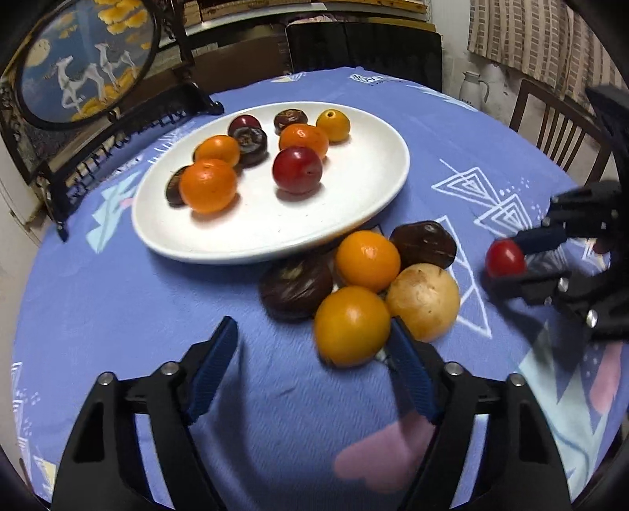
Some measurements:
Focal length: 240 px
[INFO] plate visible: True.
[INFO] dark fruit pixel: (173, 192)
